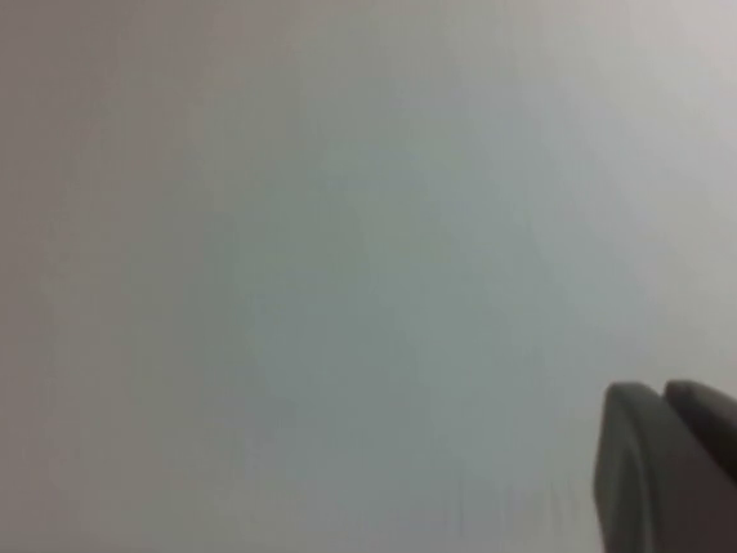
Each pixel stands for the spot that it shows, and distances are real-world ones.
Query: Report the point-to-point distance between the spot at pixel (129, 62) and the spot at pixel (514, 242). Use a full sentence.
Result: A string stretched from the spot at pixel (129, 62) to the spot at pixel (514, 242) would measure 434 mm.
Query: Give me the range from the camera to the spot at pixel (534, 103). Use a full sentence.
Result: In this image, the depth of the spot at pixel (534, 103) is roughly 760 mm.
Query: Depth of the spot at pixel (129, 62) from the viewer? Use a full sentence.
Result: Looking through the camera, the spot at pixel (129, 62) is about 803 mm away.
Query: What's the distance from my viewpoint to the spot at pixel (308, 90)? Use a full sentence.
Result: From where the picture was taken, the spot at pixel (308, 90) is about 788 mm away.
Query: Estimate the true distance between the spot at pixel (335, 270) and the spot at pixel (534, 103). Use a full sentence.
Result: The spot at pixel (335, 270) and the spot at pixel (534, 103) sit about 263 mm from each other.
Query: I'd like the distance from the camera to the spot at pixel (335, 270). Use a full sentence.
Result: The camera sees the spot at pixel (335, 270) at a depth of 834 mm.
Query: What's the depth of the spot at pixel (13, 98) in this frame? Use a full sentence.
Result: The estimated depth of the spot at pixel (13, 98) from the camera is 826 mm.
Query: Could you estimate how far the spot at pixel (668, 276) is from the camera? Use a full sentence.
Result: The image puts the spot at pixel (668, 276) at a depth of 774 mm.
